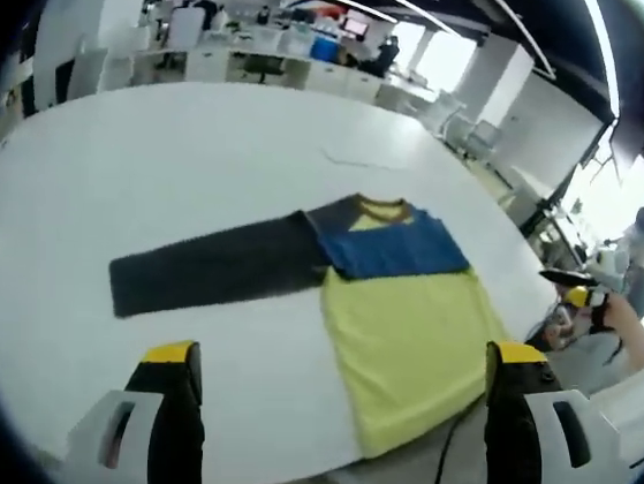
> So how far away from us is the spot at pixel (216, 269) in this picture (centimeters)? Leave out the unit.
30.3
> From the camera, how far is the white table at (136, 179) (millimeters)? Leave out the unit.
358
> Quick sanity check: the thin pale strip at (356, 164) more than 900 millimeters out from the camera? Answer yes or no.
No.
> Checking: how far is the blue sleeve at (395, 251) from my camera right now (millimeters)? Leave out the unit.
425
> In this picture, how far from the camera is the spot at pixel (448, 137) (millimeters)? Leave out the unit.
3107
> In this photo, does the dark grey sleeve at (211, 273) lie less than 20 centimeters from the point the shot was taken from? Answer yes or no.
No.
